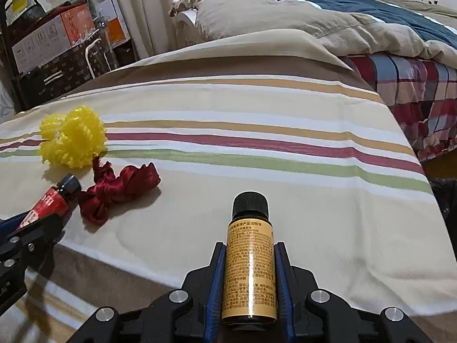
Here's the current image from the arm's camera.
The amber bottle has a width of 2 centimetres.
The nearer to the camera, of the rumpled quilt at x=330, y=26 and the striped cloth, is the striped cloth.
